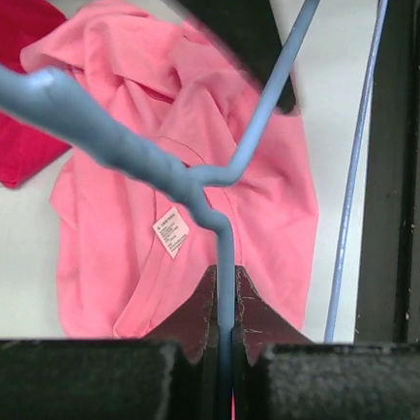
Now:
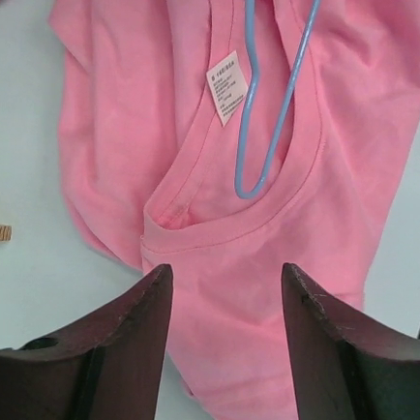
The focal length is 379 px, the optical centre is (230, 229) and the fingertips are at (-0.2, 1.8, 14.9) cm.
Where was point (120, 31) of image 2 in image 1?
[96, 203]
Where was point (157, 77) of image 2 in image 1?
[123, 230]
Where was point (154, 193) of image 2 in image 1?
[121, 315]
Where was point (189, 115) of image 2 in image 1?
[144, 255]
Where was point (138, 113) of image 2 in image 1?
[111, 257]
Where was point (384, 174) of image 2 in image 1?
[294, 281]
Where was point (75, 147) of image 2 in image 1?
[67, 286]
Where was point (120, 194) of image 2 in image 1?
[99, 317]
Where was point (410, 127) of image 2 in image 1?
[308, 244]
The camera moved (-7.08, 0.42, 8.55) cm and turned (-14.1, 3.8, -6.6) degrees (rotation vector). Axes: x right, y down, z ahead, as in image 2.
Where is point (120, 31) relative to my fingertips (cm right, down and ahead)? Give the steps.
Same point in image 1: (96, 203)
Lens distortion: small
With the camera's turn undone = (96, 203) rotated by (14.1, -3.8, 6.6) degrees = (68, 85)
Shift in y = 85 - 31 = 54 px
Pixels from centre = 85 - 229 = -144 px
Depth = (focal length * move down - pixels from centre * move ahead) / shift = (379 * 0.42 - (-144) * 8.55) / 54 = (159.18 - (-1231.2)) / 54 = 1390.38 / 54 = 25.7 cm
Right of the camera: about -7.6 cm
Down from the camera: about -13.6 cm
From the fingertips = (right, down, depth) - fingertips = (-7.6, -13.6, 25.7) - (-0.2, 1.8, 14.9) = (-7.4, -15.4, 10.8) cm
Between the fingers? no
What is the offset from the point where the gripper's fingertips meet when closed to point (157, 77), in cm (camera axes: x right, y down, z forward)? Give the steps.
Same point in image 1: (123, 230)
Lens distortion: small
With the camera's turn undone = (123, 230) rotated by (14.1, -3.8, 6.6) degrees = (97, 119)
Shift in x = 97 - 157 = -60 px
Pixels from centre = 97 - 230 = -133 px
Depth = (focal length * move right - pixels from centre * move ahead) / shift = (379 * (-7.08) - (-133) * 8.55) / (-60) = (-2683.32 - (-1137.15)) / (-60) = -1546.17 / (-60) = 25.8 cm
Right of the camera = (x - centre x) * depth / focal length = (157 - 230) * 25.8 / 379 = -5.0 cm
Down from the camera = (y - centre y) * depth / focal length = (77 - 229) * 25.8 / 379 = -10.3 cm
From the fingertips = (right, down, depth) - fingertips = (-5.0, -10.3, 25.8) - (-0.2, 1.8, 14.9) = (-4.8, -12.1, 10.9) cm
Between the fingers? no
